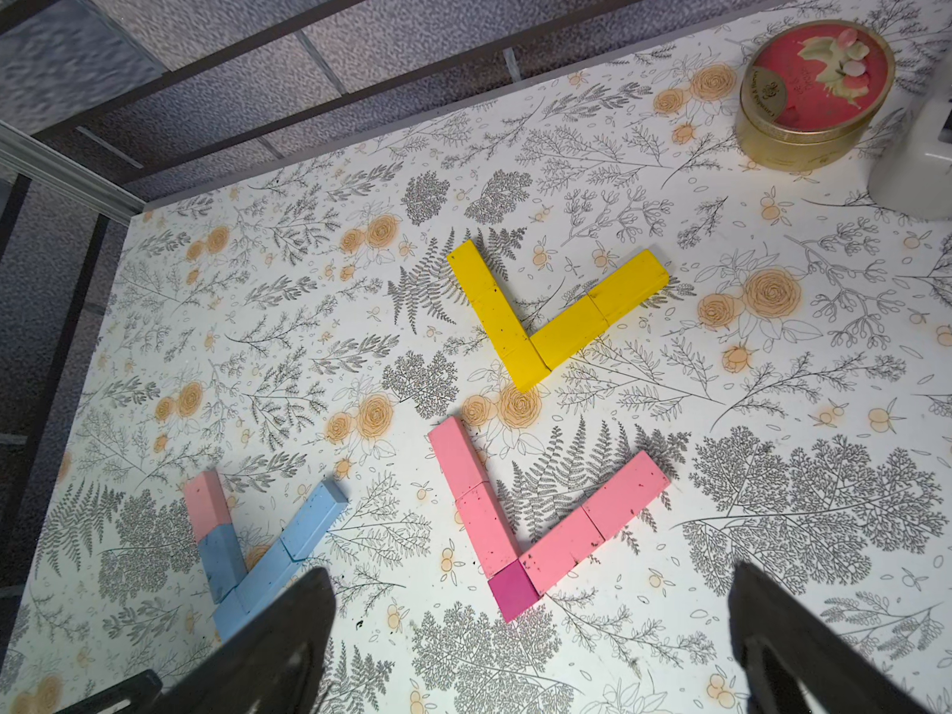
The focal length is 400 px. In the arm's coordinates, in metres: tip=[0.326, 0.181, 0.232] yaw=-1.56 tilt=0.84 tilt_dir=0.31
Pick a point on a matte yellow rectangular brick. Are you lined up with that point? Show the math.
Matte yellow rectangular brick: at (638, 278)
Where the gripper would land if lowered straight down: (623, 533)
Error right in the image: about 0.026 m
Error up in the image: about 0.185 m
Image right, in the arm's axes = (cos(yaw), sin(yaw)) = (cos(-1.56), sin(-1.56)) = (0.011, -1.000)
Image up, in the arm's axes = (-sin(yaw), cos(yaw)) = (1.000, 0.011)
Move = error right * image right + error up * image up = 0.026 * (0.011, -1.000) + 0.185 * (1.000, 0.011) = (0.185, -0.024) m
Goal = tip + move = (0.326, 0.181) + (0.185, -0.024) = (0.511, 0.157) m
Length of the move = sqrt(0.185^2 + (-0.024)^2) = 0.187 m
Lined up (within 0.02 m)? 0.187 >= 0.02, so no
